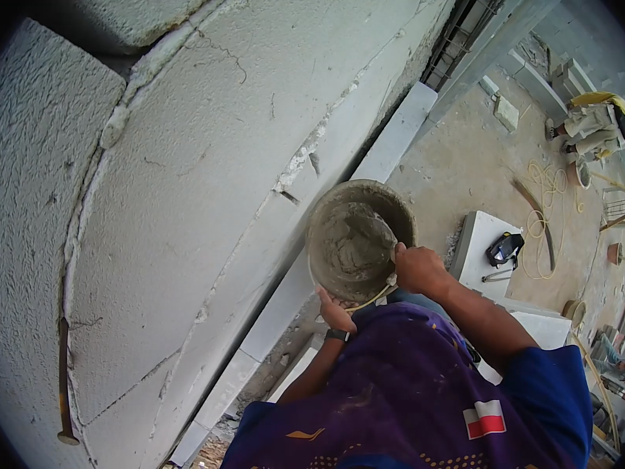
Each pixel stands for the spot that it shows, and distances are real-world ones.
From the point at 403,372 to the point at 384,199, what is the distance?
41.6 centimetres

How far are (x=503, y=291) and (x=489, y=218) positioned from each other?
476mm

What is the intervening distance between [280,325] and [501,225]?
128.5 cm

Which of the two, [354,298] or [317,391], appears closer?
[317,391]

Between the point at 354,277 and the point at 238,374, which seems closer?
the point at 354,277

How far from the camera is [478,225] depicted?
3.568 feet

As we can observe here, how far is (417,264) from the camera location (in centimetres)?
38.9

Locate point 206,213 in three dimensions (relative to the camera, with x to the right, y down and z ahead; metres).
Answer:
(-0.073, -0.015, 0.154)

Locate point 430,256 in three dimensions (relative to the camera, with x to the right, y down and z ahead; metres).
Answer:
(0.214, 0.040, 0.398)

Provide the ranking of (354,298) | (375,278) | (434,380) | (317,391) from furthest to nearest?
(375,278) → (354,298) → (317,391) → (434,380)

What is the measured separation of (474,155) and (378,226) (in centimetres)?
126.1

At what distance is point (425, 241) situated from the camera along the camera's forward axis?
4.197ft

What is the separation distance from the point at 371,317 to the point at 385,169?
0.46 meters

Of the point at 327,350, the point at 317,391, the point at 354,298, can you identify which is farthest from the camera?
the point at 354,298

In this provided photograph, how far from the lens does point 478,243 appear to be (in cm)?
109.3

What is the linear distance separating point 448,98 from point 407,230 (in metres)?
0.44

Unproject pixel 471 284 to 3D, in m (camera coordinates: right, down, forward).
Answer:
(0.888, 0.275, 1.105)

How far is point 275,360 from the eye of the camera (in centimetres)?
143.7

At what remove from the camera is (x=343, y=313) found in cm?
51.7

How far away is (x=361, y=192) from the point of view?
0.58 metres

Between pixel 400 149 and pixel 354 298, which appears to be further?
pixel 400 149

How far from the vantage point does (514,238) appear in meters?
1.01

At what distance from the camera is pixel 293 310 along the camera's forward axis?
75.6 cm
